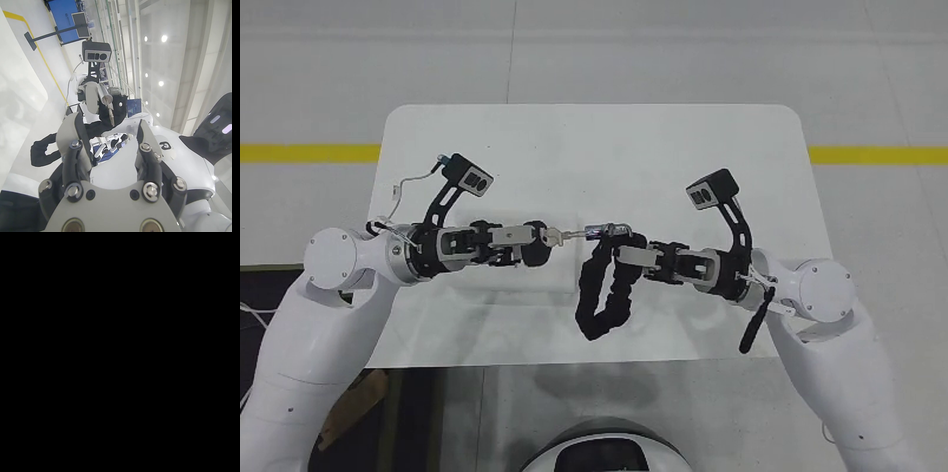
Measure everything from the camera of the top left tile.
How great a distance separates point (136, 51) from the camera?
16.288ft

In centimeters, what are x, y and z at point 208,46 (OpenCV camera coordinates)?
(300.5, -227.2, 332.2)

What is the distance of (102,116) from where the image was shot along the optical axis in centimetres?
21.8

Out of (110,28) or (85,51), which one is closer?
(85,51)

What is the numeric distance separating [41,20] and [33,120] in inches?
144.39

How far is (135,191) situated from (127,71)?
6.526 meters

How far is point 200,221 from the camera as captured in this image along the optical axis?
21.5cm

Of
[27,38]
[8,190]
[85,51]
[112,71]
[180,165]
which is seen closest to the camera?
[85,51]

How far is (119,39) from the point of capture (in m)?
5.135

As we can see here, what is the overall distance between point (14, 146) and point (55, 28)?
186.86 inches

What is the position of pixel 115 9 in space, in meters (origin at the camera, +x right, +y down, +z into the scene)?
(-0.031, -4.508, 4.373)

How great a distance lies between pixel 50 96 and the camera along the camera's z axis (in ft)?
7.309

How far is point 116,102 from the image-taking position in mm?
190

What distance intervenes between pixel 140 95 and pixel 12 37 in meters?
5.944

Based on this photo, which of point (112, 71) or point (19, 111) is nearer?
point (19, 111)

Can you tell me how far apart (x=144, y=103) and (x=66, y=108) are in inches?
174.55

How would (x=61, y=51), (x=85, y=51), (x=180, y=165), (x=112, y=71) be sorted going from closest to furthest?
(x=85, y=51) < (x=180, y=165) < (x=61, y=51) < (x=112, y=71)

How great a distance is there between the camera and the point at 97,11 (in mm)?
4438

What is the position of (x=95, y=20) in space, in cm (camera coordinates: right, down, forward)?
(-92.4, -425.4, 462.1)

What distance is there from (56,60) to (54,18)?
58.97 inches

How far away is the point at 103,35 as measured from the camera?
502.2cm

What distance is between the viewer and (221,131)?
0.337 meters
